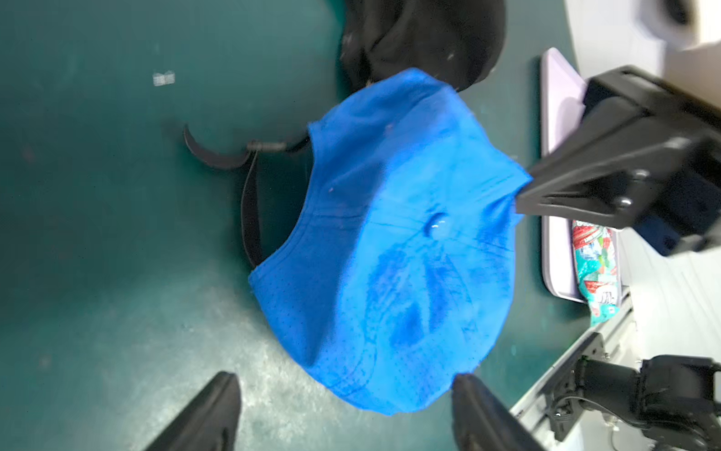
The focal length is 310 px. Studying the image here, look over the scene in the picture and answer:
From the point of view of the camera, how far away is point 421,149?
131 mm

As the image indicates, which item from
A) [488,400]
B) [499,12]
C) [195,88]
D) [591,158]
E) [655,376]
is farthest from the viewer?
[655,376]

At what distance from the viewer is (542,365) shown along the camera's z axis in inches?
16.71

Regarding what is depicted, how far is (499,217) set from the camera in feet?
0.494

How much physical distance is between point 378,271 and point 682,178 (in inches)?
6.57

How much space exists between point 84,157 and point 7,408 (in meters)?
0.114

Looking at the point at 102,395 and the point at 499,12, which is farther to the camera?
the point at 499,12

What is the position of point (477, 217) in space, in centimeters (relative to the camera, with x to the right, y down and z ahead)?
(5.5, -0.4, 14.8)

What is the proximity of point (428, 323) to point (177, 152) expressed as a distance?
169 millimetres

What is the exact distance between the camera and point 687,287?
1.980 feet

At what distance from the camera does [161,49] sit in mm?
179

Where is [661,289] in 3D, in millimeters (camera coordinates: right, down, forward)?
(583, 116, 630)

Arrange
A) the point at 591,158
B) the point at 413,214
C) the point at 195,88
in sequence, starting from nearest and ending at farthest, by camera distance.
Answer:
the point at 413,214 → the point at 591,158 → the point at 195,88

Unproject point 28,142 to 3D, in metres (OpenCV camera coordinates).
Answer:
(-0.163, -0.038, 0.141)

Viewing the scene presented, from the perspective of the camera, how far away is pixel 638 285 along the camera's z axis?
2.148ft

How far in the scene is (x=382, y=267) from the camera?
0.137 m

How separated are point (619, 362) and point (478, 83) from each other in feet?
1.784

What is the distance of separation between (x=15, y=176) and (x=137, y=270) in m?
0.067

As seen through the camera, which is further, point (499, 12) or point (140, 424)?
point (499, 12)

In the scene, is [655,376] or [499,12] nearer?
[499,12]

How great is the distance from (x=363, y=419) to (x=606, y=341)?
0.524 meters

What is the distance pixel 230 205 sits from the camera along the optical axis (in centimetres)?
19.7

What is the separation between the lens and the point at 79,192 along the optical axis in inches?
5.97
